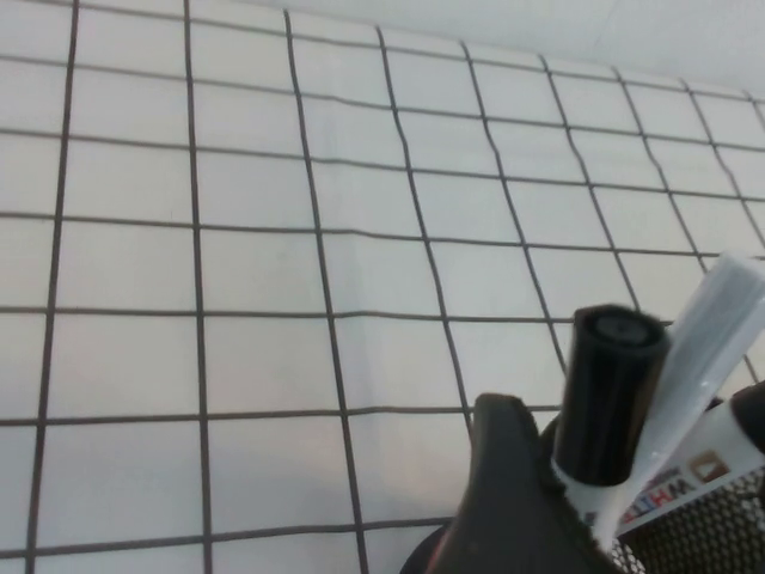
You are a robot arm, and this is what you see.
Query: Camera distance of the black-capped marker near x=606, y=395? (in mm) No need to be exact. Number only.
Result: 122
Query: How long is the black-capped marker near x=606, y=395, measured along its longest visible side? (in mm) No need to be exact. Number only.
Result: 38
